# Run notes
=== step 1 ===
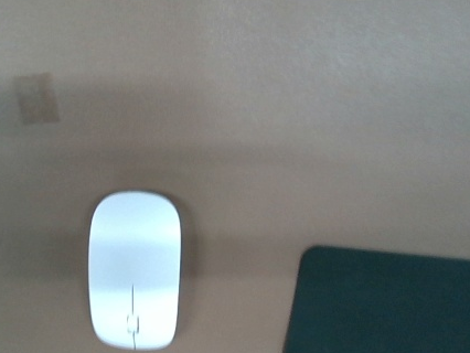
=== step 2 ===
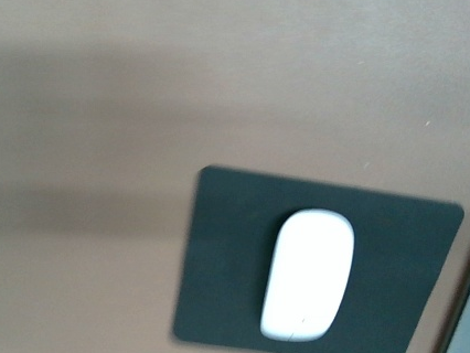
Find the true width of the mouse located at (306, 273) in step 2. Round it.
It's about 6 cm across.
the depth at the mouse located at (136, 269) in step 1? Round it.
I'd estimate 27 cm.
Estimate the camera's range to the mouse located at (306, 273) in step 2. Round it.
Roughly 32 cm from the viewpoint.
